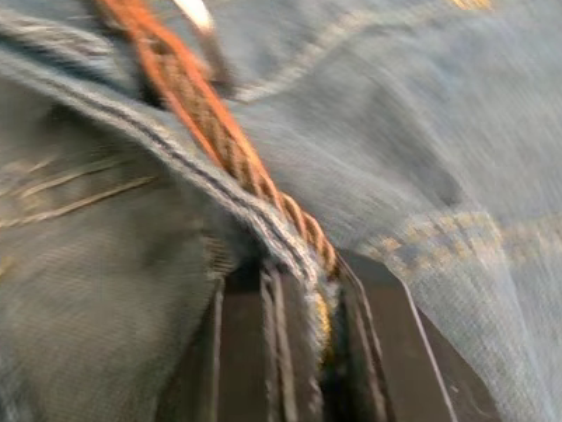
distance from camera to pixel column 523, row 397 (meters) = 0.086
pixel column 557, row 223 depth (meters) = 0.113
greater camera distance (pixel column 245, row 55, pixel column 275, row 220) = pixel column 245, row 55
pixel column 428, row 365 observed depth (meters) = 0.062
